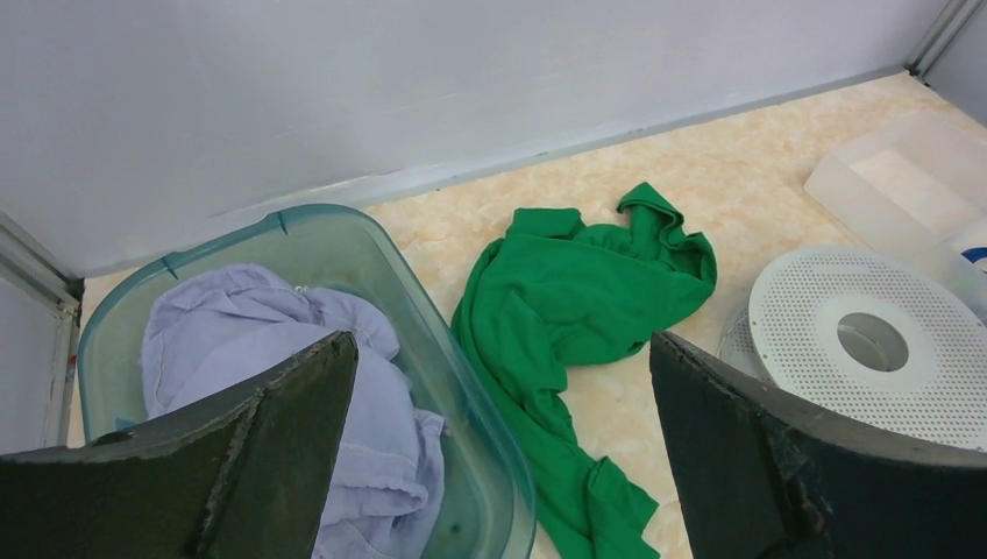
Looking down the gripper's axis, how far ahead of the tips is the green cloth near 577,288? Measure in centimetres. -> 19.9 centimetres
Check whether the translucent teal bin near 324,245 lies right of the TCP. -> no
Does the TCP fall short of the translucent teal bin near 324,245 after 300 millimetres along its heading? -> no
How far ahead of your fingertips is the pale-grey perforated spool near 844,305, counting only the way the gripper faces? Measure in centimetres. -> 17.8 centimetres
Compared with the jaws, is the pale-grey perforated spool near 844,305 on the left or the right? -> right
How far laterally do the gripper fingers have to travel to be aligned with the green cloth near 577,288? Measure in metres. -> 0.066 metres to the right
